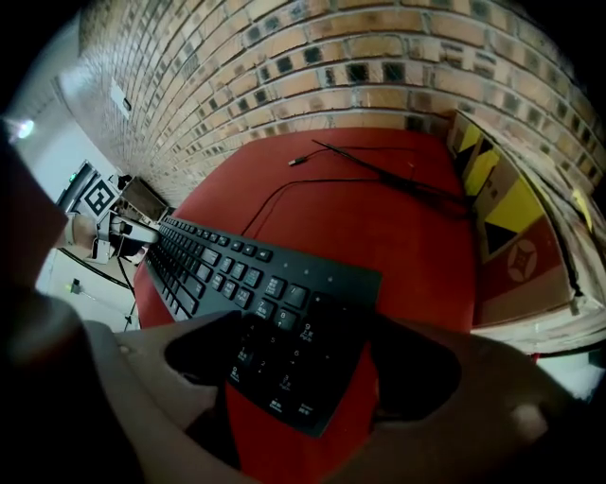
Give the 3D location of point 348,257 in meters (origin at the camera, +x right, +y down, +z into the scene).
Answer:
(0.041, 0.013, 0.127)

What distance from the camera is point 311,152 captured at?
25.8 centimetres

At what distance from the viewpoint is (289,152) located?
28.7 cm

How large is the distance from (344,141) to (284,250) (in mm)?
278

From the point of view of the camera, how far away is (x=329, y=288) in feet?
0.318

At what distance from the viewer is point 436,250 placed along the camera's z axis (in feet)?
0.345

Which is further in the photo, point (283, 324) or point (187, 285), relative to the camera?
point (187, 285)

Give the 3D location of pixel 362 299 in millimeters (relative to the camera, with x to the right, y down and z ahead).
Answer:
(39, 37, 87)

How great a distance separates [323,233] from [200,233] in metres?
0.164

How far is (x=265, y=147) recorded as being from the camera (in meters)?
0.358

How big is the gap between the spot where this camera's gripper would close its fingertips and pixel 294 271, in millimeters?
31

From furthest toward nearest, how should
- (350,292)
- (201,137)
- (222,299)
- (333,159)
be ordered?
(201,137), (333,159), (222,299), (350,292)

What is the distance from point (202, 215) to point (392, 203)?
0.321 metres

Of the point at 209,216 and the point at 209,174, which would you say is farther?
the point at 209,174

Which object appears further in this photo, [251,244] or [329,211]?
[329,211]

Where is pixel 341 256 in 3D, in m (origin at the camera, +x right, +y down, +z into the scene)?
(0.034, 0.012, 0.129)

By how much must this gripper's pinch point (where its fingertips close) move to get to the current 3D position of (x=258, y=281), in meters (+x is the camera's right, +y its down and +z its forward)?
(-0.031, -0.021, 0.008)

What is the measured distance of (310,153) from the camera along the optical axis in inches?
10.10

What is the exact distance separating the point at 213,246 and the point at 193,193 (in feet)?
1.071

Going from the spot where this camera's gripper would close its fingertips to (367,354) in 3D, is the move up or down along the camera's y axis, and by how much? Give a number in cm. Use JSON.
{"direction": "down", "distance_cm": 2.6}

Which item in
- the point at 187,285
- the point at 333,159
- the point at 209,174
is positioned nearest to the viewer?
the point at 187,285

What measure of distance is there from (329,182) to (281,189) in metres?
0.074

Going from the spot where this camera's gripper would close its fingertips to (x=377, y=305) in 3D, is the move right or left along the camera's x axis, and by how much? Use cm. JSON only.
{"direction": "right", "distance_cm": 6.4}

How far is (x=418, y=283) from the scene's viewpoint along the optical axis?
9.8 centimetres

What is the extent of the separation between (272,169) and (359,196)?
0.184 meters

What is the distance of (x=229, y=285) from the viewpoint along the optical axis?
4.67 inches

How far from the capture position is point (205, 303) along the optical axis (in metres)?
0.120
